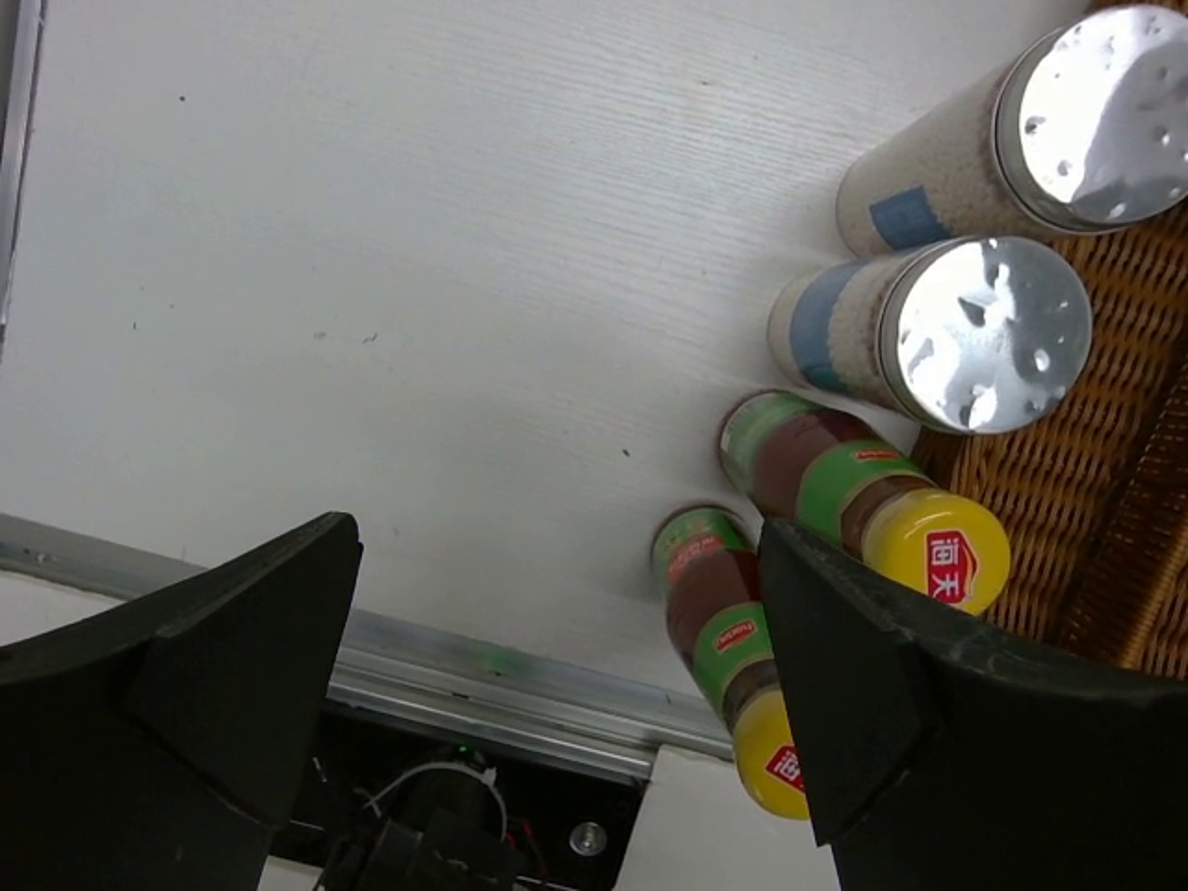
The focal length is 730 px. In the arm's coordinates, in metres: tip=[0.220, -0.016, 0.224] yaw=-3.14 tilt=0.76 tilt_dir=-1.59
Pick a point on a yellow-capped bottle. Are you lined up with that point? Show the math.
Yellow-capped bottle: pixel (702, 552)
Where the gripper would land if lowered vertically: (562, 430)
Error right in the picture ≈ 0.057 m
Error up in the picture ≈ -0.041 m
Picture right, in the arm's axes = (cos(yaw), sin(yaw)) = (cos(-3.14), sin(-3.14)) = (-1.000, -0.002)
Picture up, in the arm's axes = (-sin(yaw), cos(yaw)) = (0.002, -1.000)
Move = error right × picture right + error up × picture up = 0.057 × (-1.000, -0.002) + (-0.041) × (0.002, -1.000) = (-0.057, 0.041) m
New position = tip + move = (0.220, -0.016) + (-0.057, 0.041) = (0.163, 0.025) m
Length of the move = √((-0.057)² + 0.041²) = 0.070 m
Lined up (within 0.02 m)? 0.070 ≥ 0.02, so no
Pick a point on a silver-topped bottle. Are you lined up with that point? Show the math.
Silver-topped bottle: pixel (962, 335)
Where the gripper would land if lowered vertically: (562, 430)
Error right in the picture ≈ 0.115 m
Error up in the picture ≈ 0.043 m
Picture right, in the arm's axes = (cos(yaw), sin(yaw)) = (cos(-3.14), sin(-3.14)) = (-1.000, -0.002)
Picture up, in the arm's axes = (-sin(yaw), cos(yaw)) = (0.002, -1.000)
Move = error right × picture right + error up × picture up = 0.115 × (-1.000, -0.002) + 0.043 × (0.002, -1.000) = (-0.115, -0.043) m
New position = tip + move = (0.220, -0.016) + (-0.115, -0.043) = (0.105, -0.059) m
Length of the move = √((-0.115)² + (-0.043)²) = 0.123 m
Lined up (within 0.02 m)? 0.123 ≥ 0.02, so no
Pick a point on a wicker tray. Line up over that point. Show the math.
Wicker tray: pixel (1086, 490)
Where the gripper would land if lowered vertically: (562, 430)
Error right in the picture ≈ 0.260 m
Error up in the picture ≈ -0.028 m
Picture right, in the arm's axes = (cos(yaw), sin(yaw)) = (cos(-3.14), sin(-3.14)) = (-1.000, -0.002)
Picture up, in the arm's axes = (-sin(yaw), cos(yaw)) = (0.002, -1.000)
Move = error right × picture right + error up × picture up = 0.260 × (-1.000, -0.002) + (-0.028) × (0.002, -1.000) = (-0.260, 0.027) m
New position = tip + move = (0.220, -0.016) + (-0.260, 0.027) = (-0.040, 0.011) m
Length of the move = √((-0.260)² + 0.027²) = 0.261 m
Lined up before moving (within 0.02 m)? 0.261 ≥ 0.02, so no
